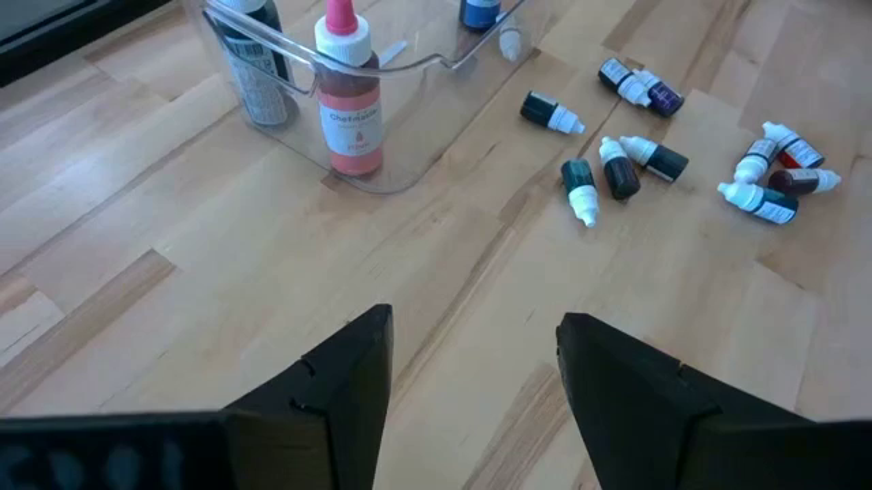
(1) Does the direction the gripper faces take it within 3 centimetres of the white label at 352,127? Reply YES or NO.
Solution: NO
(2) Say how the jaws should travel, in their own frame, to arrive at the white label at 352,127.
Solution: Move the gripper 61 millimetres left, 35 millimetres up and 163 millimetres forward.
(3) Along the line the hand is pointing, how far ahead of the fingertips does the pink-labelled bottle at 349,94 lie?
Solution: Approximately 147 millimetres.
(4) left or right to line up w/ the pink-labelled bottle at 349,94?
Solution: I'm going with left.
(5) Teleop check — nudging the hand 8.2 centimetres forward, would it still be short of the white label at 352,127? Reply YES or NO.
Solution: YES
